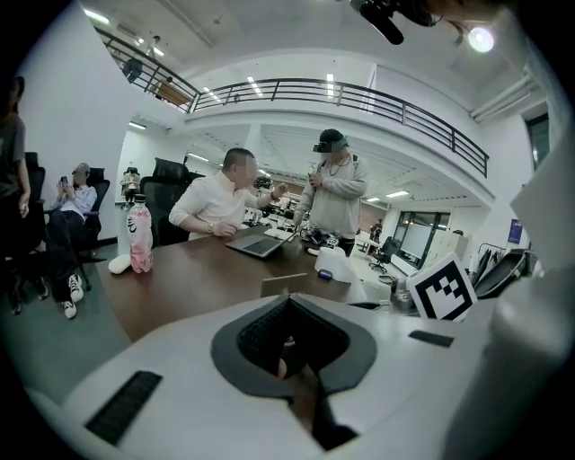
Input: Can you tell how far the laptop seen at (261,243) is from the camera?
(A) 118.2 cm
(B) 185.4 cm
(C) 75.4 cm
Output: C
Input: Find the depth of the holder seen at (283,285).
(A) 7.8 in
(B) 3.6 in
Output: A
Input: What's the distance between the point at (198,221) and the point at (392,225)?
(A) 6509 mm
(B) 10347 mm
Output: A
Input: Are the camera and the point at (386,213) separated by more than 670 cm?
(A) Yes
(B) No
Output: B
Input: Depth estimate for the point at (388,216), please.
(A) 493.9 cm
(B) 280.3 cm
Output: A
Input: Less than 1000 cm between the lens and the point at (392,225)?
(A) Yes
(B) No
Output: A
